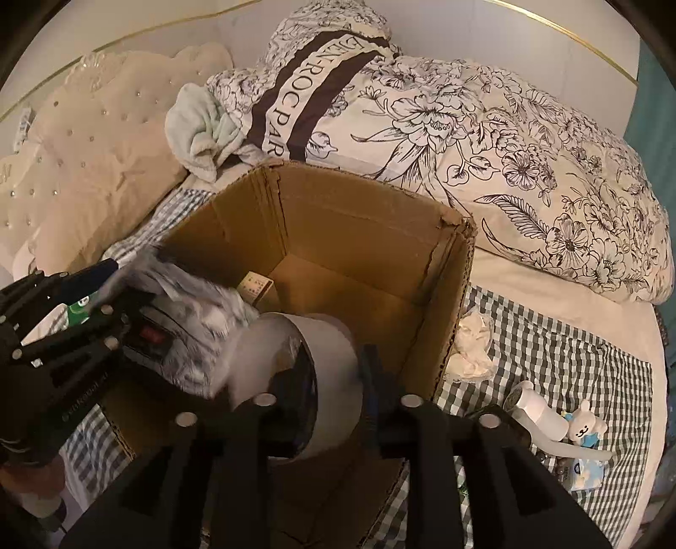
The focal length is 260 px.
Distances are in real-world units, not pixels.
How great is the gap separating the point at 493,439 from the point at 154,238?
0.53 metres

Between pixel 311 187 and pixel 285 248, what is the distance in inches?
4.75

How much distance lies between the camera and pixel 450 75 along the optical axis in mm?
381

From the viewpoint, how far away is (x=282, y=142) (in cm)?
37.1

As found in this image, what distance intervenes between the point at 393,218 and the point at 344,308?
0.13 meters

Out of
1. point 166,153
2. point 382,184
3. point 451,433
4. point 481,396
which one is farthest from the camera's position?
point 166,153

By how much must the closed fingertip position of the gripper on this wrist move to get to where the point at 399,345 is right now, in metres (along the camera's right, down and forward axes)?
(0.069, 0.033, 0.153)

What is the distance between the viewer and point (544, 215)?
292 mm

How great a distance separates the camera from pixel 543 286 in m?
0.33

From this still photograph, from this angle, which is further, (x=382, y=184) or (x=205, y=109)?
(x=205, y=109)

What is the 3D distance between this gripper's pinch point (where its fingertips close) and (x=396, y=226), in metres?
0.15

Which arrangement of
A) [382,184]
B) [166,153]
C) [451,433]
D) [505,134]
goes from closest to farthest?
[451,433] → [382,184] → [505,134] → [166,153]

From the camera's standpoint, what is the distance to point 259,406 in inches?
2.99

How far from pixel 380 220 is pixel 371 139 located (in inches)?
6.54

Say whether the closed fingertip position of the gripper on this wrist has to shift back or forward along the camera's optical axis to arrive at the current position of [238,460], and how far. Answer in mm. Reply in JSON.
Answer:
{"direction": "back", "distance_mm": 77}

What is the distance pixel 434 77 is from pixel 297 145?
31.3 cm

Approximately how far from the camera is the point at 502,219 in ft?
1.03

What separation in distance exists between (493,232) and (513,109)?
0.918 feet

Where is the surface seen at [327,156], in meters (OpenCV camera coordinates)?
(-0.015, -0.190, 0.356)

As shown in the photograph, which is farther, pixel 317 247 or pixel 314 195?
pixel 317 247

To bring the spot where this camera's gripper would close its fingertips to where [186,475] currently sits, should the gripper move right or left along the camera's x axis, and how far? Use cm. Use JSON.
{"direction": "left", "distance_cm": 3.9}

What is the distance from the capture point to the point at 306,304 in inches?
12.46

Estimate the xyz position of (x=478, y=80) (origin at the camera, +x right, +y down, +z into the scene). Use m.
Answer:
(0.277, -0.401, 0.339)

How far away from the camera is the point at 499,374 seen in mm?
256

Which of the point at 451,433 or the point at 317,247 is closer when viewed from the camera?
the point at 451,433

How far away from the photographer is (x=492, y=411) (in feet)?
0.64

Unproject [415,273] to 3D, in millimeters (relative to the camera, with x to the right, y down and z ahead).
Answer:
(84, -11, 271)
